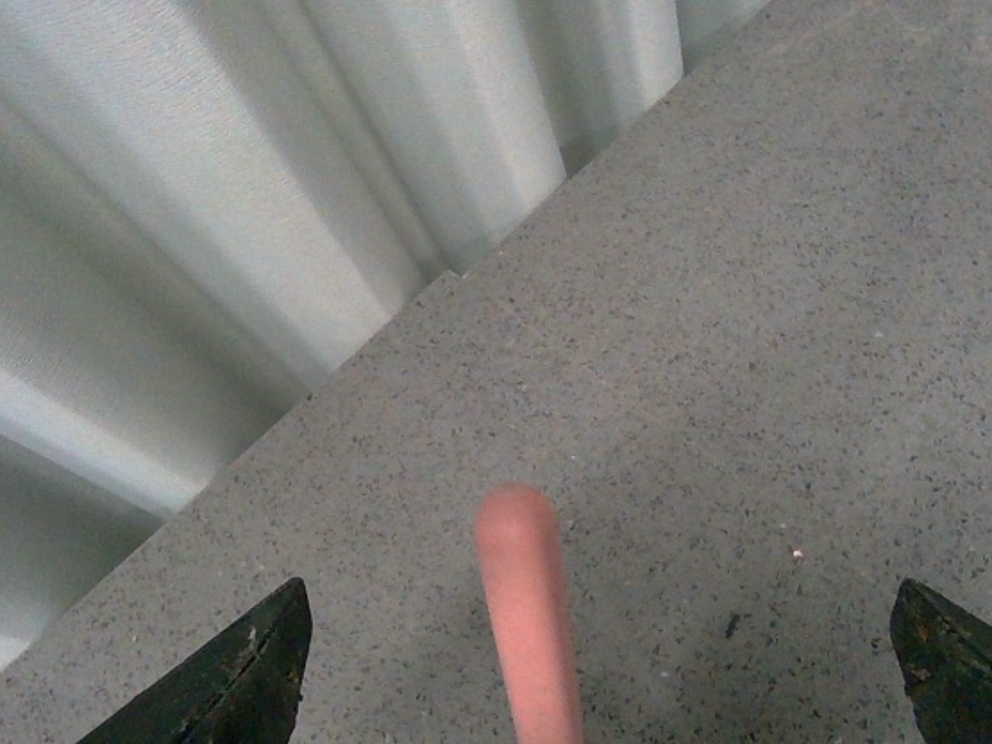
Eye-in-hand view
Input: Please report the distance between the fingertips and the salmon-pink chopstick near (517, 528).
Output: 3.8 cm.
